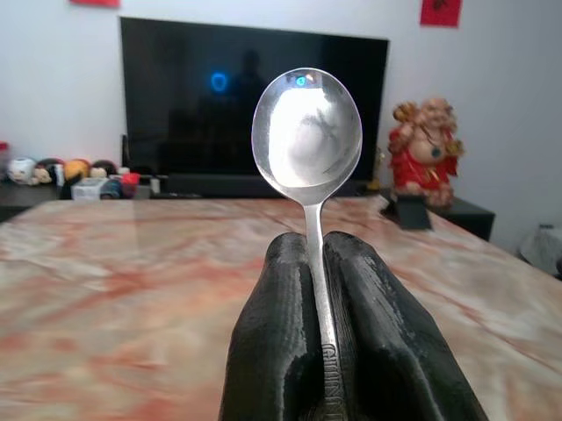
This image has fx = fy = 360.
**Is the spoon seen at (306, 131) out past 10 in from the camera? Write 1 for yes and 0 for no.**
0

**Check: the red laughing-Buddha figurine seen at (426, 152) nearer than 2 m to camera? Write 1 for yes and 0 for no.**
1

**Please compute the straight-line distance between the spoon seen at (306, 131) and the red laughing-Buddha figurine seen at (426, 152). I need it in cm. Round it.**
150

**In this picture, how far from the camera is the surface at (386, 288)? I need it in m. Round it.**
0.07

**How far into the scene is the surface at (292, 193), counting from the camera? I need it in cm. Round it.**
13

